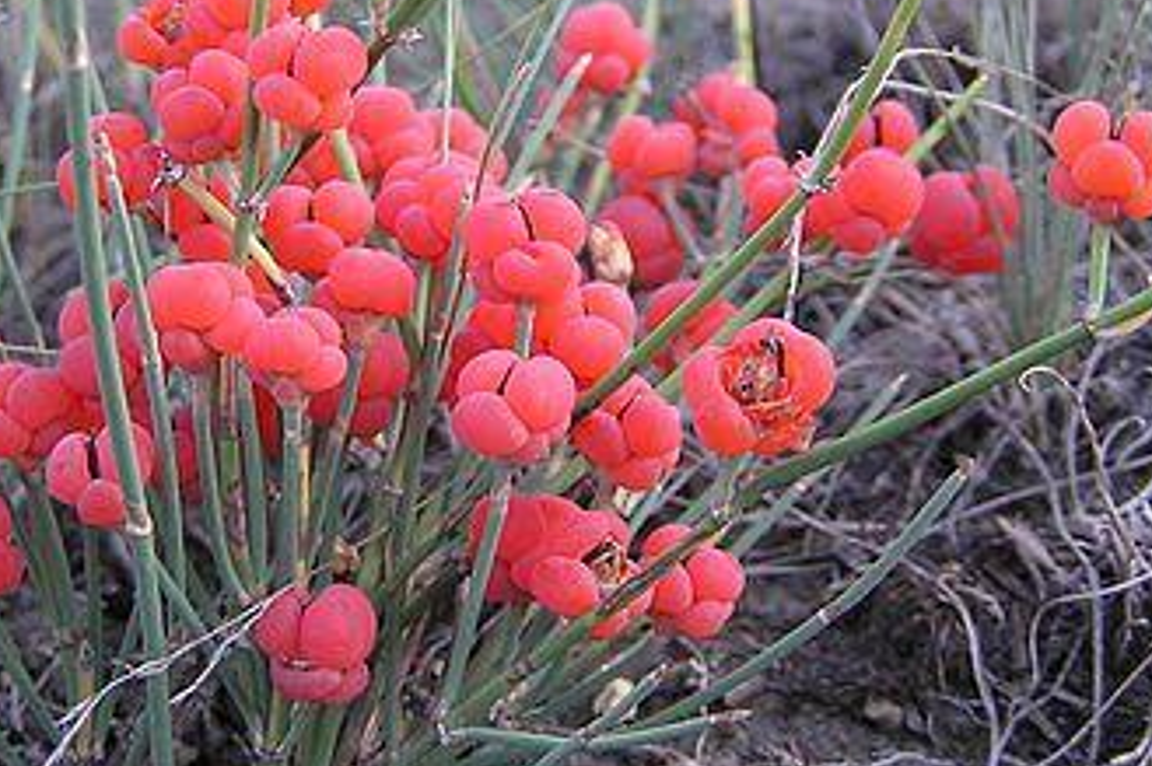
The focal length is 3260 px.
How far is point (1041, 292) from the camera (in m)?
0.239
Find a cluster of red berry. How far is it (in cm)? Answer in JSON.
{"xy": [418, 246], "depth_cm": 18.3}
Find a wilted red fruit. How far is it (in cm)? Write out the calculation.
Pixel: (558, 557)
Edge pixels: (474, 515), (642, 599)
Size in the image = √((642 − 474)² + (599 − 515)²) = 188 px
Actual size ≈ 1.1 cm
Distance from the camera = focal length × actual size ÷ size in the image = 3260 × 1.1 ÷ 188 = 19.1 cm
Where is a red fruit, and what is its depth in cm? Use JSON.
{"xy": [761, 389], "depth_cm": 17.9}
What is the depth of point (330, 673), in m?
0.187
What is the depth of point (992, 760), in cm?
21.4
